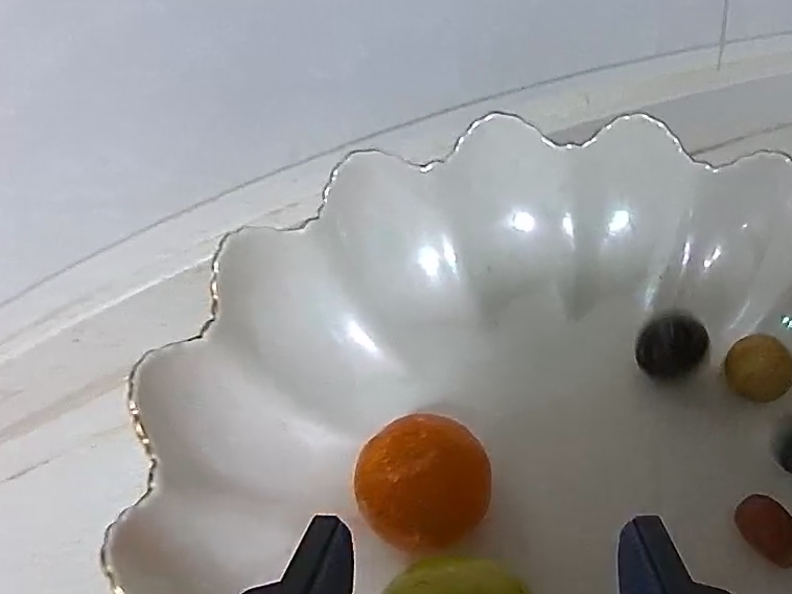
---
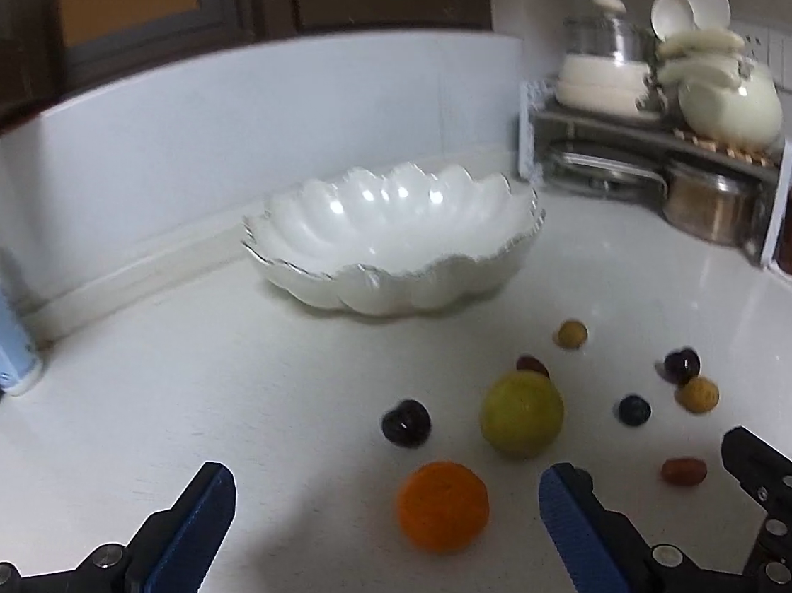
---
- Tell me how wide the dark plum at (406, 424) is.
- 0.029 m.
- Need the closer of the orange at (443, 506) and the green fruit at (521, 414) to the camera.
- The orange.
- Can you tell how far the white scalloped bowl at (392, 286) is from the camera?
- 0.303 m.
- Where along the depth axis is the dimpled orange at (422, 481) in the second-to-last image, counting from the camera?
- 0.195 m.
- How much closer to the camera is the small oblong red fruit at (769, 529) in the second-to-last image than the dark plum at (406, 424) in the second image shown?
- 0.053 m.
